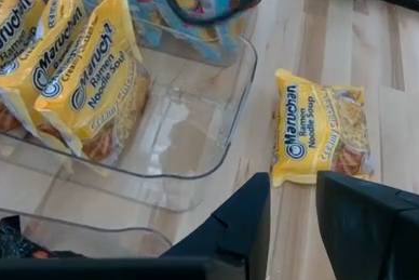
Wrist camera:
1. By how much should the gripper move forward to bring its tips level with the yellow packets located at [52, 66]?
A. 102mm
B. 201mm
B.
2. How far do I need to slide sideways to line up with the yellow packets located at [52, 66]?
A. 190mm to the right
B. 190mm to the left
B.
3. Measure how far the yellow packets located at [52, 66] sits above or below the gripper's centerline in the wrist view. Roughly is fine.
3mm up
